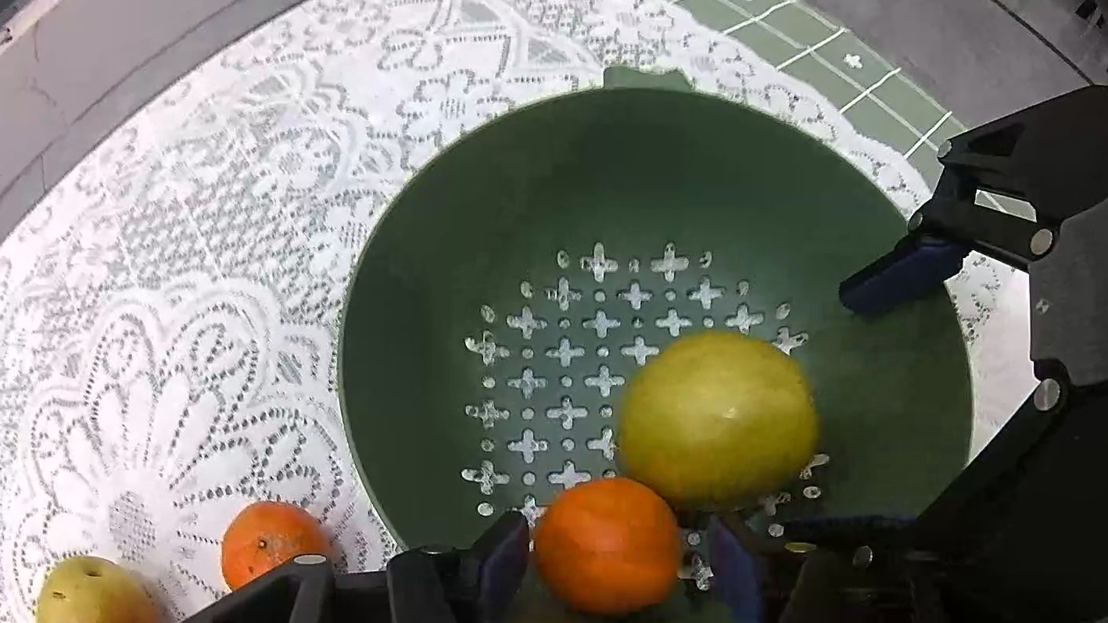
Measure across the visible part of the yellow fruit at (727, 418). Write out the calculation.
Physical span ≈ 6.7 cm
Edge pixels: (619, 421), (816, 417)
Span in the image = √((816 - 619)² + (421 - 417)²) = 197 px
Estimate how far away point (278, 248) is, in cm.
25.5
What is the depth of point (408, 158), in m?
0.280
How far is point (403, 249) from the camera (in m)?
0.178
